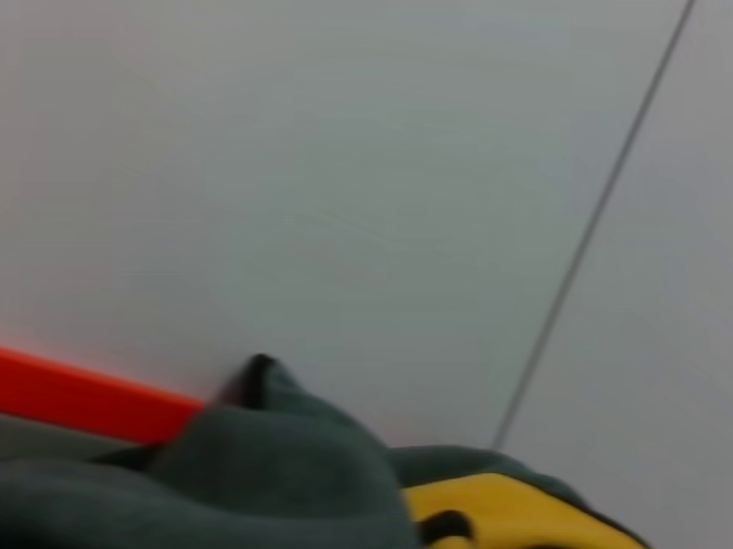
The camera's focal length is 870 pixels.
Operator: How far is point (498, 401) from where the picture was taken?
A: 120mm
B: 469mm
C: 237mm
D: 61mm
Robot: B
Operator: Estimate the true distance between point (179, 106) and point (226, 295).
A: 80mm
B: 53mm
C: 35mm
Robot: A
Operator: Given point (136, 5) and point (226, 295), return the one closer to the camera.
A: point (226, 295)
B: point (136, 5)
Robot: B
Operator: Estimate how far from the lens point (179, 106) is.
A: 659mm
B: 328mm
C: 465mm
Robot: B
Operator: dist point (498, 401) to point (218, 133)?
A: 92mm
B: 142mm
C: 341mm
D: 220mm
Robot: D
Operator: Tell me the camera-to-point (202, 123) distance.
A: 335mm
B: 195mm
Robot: A
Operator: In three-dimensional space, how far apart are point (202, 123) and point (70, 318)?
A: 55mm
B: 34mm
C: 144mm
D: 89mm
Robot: D
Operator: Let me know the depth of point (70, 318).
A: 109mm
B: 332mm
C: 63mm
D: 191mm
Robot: B
